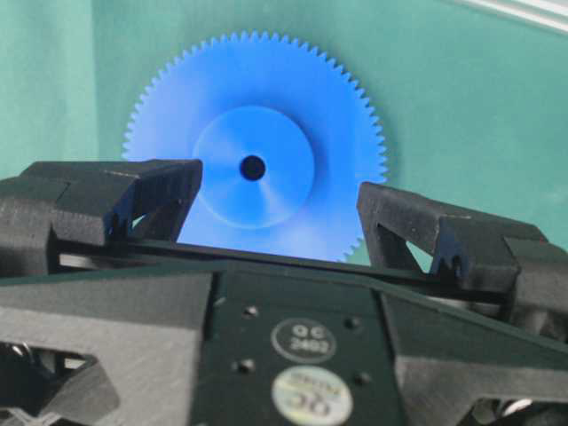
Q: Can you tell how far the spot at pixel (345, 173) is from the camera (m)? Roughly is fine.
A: Somewhere near 0.26 m.
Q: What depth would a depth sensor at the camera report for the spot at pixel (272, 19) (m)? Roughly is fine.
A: The depth is 0.26 m.
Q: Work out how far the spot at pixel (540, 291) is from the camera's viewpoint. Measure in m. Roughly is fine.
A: It's roughly 0.12 m from the lens.
